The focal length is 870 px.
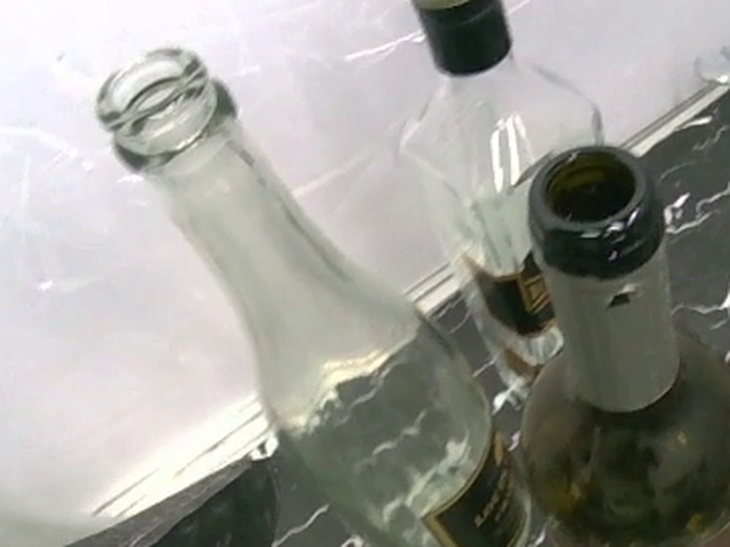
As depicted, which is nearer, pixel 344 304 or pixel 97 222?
pixel 344 304

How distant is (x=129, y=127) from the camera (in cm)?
23.5

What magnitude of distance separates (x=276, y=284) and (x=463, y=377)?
9.9 cm

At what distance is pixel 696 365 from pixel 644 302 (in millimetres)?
57

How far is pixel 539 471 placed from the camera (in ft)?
0.86

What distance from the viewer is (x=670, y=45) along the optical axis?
23.65 inches

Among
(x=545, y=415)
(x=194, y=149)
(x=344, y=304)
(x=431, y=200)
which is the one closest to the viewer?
(x=194, y=149)

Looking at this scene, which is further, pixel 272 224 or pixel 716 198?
pixel 716 198

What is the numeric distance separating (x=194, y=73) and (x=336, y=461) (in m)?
0.15

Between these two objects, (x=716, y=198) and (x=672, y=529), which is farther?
(x=716, y=198)

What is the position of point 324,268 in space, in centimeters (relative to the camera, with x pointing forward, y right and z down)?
(27.9, -1.1, -0.1)

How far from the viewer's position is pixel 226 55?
45.8cm

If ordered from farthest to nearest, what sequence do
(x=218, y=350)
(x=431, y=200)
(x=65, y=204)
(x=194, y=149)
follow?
(x=218, y=350) > (x=65, y=204) > (x=431, y=200) > (x=194, y=149)

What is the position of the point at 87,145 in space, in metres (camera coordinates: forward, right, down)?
(0.452, -0.128, -0.059)

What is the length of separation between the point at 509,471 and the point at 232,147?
8.38 inches

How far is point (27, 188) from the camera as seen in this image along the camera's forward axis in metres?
0.45

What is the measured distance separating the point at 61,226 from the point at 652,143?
35.7 cm

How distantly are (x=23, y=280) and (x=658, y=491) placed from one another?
0.35m

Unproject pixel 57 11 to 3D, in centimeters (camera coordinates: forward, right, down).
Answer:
(41.1, -12.7, -10.9)

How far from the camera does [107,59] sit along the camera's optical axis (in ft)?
1.42

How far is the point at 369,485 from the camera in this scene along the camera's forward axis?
330 millimetres

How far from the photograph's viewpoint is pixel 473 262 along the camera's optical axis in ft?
1.20

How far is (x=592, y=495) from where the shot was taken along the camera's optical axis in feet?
0.80
